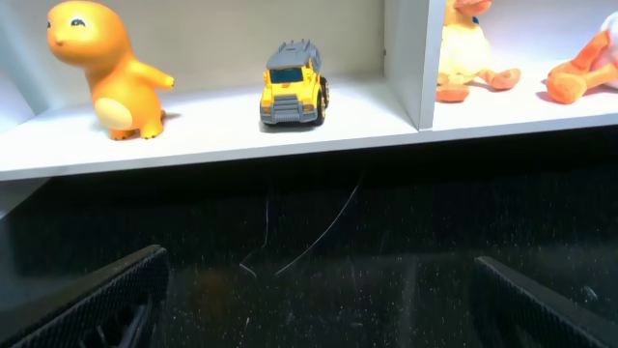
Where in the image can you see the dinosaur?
[104, 67]

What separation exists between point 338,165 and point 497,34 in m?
0.250

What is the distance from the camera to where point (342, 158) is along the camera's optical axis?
438mm

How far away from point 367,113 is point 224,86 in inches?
9.51

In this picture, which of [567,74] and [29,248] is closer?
[567,74]

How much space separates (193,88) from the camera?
1.541 ft

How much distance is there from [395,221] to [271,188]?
159 mm

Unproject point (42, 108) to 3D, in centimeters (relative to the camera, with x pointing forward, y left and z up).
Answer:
(48.1, 40.2, 10.2)

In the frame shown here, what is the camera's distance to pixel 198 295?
0.275 metres

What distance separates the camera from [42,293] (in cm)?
30.0

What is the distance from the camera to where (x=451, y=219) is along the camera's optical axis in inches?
12.31

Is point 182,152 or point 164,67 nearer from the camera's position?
point 182,152

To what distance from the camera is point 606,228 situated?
10.95 inches

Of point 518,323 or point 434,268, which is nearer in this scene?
point 518,323

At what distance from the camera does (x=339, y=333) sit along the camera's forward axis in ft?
0.756

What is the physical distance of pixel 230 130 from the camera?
1.095 ft

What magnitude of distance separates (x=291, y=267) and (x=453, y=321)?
0.137 m

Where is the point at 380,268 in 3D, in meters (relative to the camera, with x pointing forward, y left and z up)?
(0.275, -0.069, -0.082)
